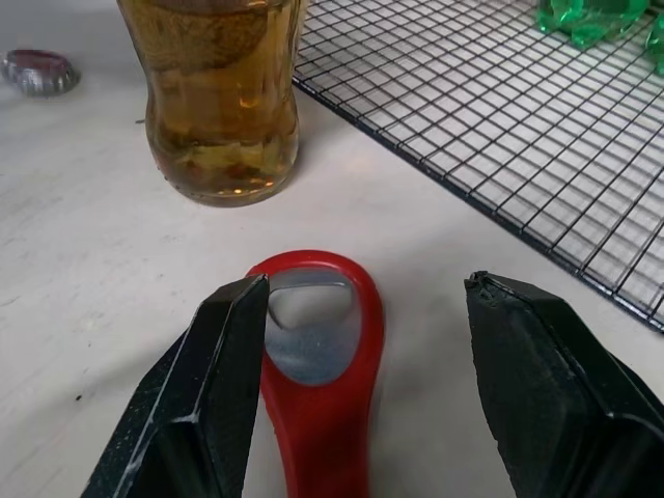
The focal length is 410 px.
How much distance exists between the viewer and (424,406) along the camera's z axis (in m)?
0.109

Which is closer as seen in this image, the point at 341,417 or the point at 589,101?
the point at 341,417

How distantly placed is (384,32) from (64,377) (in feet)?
0.770

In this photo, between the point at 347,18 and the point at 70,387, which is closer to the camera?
the point at 70,387

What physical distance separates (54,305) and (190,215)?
0.169ft

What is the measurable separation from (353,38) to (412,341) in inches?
7.36

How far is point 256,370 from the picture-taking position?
0.300 feet

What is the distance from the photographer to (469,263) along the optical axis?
143mm

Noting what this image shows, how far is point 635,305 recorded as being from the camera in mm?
140

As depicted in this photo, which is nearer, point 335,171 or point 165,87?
point 165,87

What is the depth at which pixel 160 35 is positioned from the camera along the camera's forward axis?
109mm

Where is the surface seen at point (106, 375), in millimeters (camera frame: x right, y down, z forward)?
(-61, 35, 113)

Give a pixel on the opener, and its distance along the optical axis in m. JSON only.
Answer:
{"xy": [316, 358], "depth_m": 0.116}

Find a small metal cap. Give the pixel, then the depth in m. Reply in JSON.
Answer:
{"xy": [40, 73], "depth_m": 0.179}

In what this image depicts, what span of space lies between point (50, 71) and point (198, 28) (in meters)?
0.118

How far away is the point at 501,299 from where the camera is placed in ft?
0.276

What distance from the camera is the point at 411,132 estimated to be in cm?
18.7

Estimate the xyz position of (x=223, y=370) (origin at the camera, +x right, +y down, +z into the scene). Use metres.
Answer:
(-0.017, 0.020, 0.068)

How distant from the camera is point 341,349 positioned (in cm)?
11.8
